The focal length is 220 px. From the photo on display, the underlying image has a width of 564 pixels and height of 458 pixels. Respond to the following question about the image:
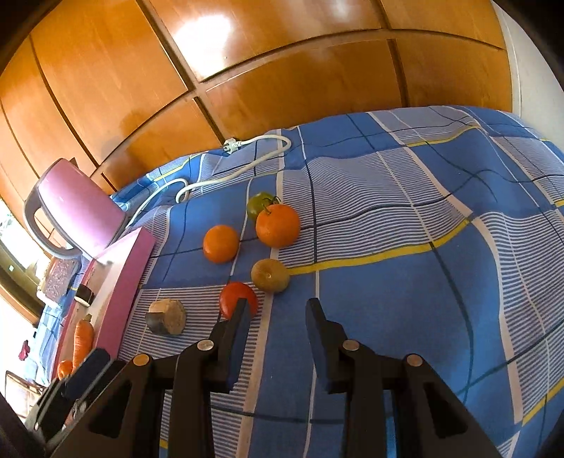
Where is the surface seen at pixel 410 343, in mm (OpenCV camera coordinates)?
(77, 57, 98)

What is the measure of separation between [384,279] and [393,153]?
17.3 centimetres

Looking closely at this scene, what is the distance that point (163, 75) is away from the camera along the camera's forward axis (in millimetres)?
289

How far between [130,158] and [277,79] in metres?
0.406

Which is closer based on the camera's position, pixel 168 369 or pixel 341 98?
pixel 168 369

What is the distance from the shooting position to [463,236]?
11.8cm

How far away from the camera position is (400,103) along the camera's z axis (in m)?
0.312

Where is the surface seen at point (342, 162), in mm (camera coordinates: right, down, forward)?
(78, -99, 239)

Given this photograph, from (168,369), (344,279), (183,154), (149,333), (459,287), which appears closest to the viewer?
(168,369)

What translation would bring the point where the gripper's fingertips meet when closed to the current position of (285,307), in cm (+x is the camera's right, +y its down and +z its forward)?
(0.5, 0.8, 2.3)

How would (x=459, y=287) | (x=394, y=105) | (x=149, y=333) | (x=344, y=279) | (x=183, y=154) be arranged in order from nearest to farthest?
1. (x=459, y=287)
2. (x=344, y=279)
3. (x=149, y=333)
4. (x=394, y=105)
5. (x=183, y=154)

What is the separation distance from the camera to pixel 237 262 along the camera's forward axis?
20.2 centimetres

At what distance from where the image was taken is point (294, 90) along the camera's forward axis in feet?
1.076

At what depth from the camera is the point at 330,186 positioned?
0.221 metres

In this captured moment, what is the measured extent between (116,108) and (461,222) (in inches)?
25.06

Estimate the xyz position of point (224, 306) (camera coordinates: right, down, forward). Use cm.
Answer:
(-3.7, 4.3, 14.5)

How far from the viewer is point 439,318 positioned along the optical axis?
0.097m

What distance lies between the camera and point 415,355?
0.065m

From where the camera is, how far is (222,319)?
164 mm

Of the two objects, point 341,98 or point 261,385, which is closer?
point 261,385

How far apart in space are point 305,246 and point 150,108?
453 millimetres

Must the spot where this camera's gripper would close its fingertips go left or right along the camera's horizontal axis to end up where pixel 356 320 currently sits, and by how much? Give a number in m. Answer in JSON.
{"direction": "right", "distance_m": 0.049}

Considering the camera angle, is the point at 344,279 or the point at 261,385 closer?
the point at 261,385

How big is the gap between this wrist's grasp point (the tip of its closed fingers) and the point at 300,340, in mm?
29

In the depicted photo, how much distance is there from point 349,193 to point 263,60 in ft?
1.020

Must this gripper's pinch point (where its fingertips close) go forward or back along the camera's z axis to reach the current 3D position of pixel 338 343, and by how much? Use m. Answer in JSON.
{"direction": "back", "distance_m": 0.050}

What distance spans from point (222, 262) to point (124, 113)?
0.463 meters
